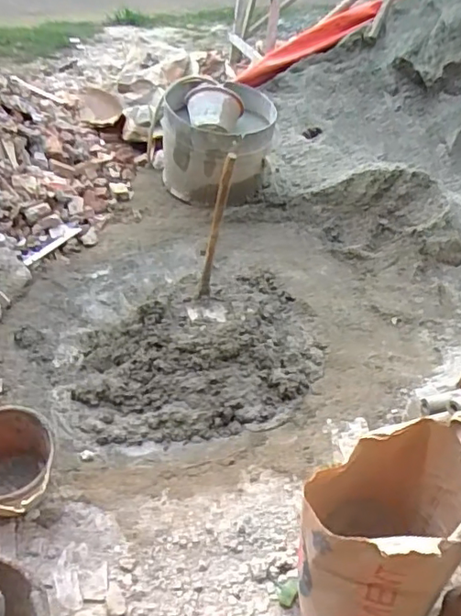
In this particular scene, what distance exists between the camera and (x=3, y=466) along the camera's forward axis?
1571mm

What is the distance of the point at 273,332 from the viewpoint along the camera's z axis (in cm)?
208.8

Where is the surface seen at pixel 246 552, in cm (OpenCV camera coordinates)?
(4.1, 64.7, 146.8)

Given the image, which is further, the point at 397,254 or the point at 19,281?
the point at 397,254

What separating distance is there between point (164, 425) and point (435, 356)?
1.12m

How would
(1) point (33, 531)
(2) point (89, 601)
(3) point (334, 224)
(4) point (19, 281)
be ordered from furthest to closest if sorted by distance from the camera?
(3) point (334, 224)
(4) point (19, 281)
(1) point (33, 531)
(2) point (89, 601)

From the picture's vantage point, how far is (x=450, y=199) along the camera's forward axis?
103.66 inches

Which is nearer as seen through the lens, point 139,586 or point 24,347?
point 139,586

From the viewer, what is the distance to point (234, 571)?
1.42 meters

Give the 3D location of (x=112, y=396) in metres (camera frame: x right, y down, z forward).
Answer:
(-0.400, 0.299, 1.875)

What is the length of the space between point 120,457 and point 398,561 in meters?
1.04

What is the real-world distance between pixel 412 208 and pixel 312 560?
202.8cm

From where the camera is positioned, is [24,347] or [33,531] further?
[24,347]

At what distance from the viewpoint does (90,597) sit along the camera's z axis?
52.46 inches

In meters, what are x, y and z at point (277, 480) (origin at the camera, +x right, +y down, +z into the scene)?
(0.141, 0.522, 1.677)

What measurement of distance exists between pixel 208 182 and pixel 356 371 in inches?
48.42

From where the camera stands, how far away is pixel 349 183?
9.243 feet

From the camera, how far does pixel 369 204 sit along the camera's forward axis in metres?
2.74

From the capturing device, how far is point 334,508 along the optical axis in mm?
1315

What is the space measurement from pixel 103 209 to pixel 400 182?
4.766 ft

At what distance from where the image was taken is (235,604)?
1340 millimetres

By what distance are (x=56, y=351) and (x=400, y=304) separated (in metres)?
1.46

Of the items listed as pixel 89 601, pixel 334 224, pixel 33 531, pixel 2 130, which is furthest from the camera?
pixel 334 224
